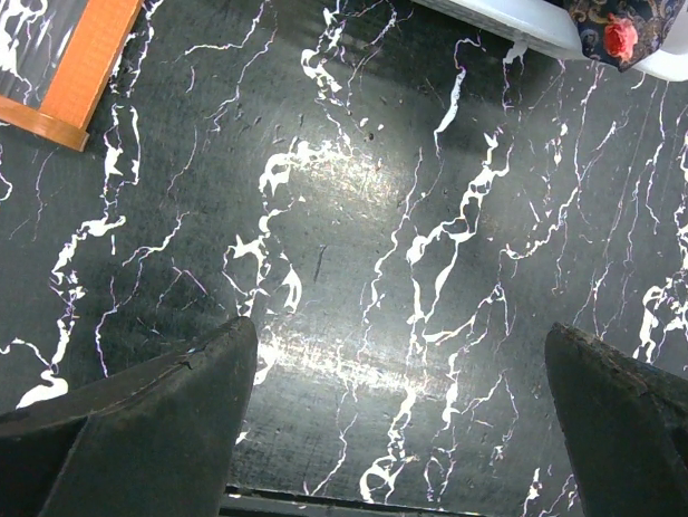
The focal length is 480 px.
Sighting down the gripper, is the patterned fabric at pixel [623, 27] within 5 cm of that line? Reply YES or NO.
NO
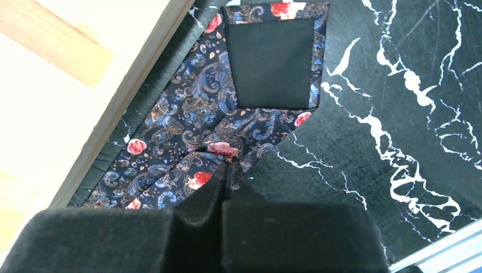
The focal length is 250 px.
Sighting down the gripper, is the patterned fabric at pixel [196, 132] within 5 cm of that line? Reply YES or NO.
YES
